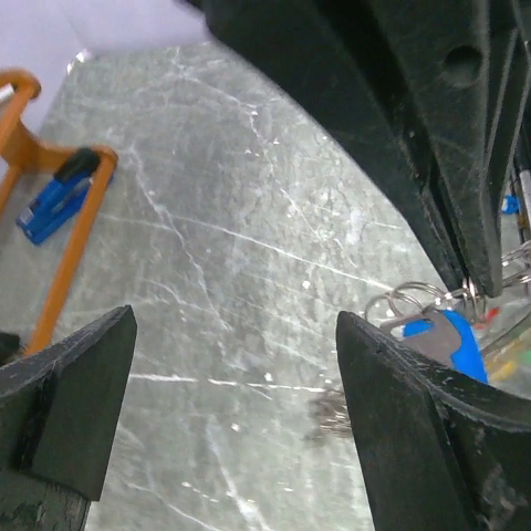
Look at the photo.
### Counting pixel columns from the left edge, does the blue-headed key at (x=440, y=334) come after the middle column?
yes

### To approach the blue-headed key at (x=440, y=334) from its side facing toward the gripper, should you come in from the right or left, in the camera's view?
left

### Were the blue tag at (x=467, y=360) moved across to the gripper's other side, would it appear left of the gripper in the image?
yes

